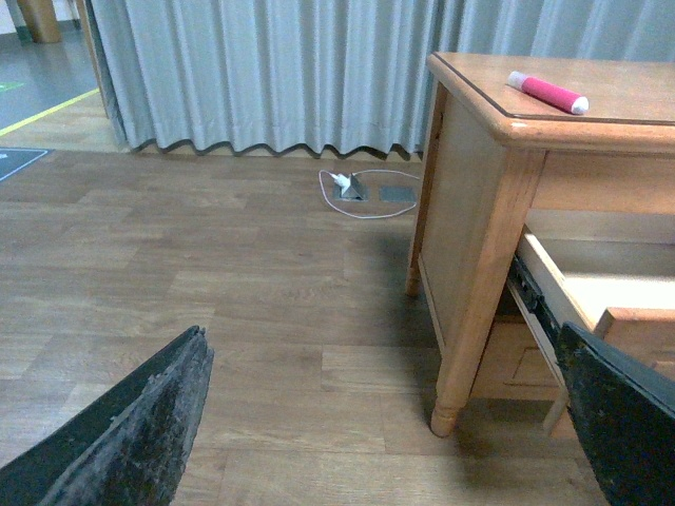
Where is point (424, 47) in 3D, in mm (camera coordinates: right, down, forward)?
(319, -769, 1521)

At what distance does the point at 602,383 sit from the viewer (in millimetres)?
82

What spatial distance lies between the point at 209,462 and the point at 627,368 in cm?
66.9

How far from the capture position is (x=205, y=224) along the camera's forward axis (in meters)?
1.231

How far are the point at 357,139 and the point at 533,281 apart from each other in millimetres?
1378

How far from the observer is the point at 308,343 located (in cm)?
85.6

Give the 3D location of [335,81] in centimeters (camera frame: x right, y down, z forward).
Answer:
(-0.4, -66.3, 156.6)

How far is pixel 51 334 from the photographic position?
0.851 meters

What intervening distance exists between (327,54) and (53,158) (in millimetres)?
1124

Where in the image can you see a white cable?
(342,181)

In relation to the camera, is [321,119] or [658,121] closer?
[658,121]

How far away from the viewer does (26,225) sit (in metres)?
1.193

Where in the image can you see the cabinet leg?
[464,349]

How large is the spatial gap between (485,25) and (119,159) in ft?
4.734

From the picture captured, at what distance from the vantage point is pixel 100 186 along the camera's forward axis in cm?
142.4

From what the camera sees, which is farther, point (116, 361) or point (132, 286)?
point (132, 286)

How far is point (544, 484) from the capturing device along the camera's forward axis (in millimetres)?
615

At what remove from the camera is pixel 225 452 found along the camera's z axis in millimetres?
646

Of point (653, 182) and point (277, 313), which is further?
point (277, 313)
